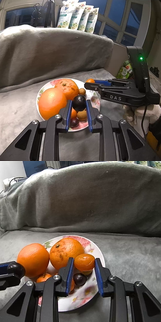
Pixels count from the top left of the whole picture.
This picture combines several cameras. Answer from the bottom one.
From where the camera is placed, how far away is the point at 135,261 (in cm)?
16.9

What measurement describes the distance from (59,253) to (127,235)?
0.189m

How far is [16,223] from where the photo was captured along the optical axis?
0.332m

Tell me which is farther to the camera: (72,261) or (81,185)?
(81,185)

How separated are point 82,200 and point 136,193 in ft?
0.439

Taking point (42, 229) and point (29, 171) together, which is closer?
point (42, 229)

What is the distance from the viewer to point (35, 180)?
0.194 metres

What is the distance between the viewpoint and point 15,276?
3.21 inches

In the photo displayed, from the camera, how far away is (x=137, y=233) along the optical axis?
0.219 m

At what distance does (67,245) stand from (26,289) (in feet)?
0.368

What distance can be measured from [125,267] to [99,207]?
6.11 inches

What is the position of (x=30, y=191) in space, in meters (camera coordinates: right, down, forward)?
(-0.161, -0.157, 0.216)

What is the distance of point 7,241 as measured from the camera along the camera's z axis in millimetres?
341

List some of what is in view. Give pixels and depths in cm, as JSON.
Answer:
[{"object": "small mandarin", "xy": [85, 262], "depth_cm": 11.2}, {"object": "floral white plate", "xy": [97, 250], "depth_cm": 18.1}]

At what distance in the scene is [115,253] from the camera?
197mm

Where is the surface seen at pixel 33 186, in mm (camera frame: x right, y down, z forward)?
(-143, -164, 204)

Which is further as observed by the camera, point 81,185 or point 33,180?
point 33,180

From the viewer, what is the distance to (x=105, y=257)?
0.198m
